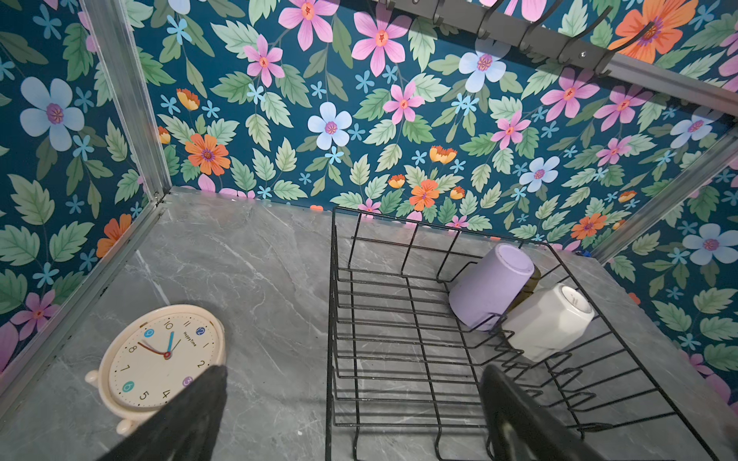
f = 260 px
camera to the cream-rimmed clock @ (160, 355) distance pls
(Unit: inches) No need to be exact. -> Close to 12 inches.
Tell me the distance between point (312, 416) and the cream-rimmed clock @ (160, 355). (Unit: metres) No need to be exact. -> About 0.20 metres.
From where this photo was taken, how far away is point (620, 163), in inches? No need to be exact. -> Around 24 inches.
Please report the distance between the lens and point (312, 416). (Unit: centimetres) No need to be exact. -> Close to 33 centimetres.
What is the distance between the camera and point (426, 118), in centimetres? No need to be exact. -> Estimated at 52 centimetres.
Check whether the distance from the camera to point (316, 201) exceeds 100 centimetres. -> nope
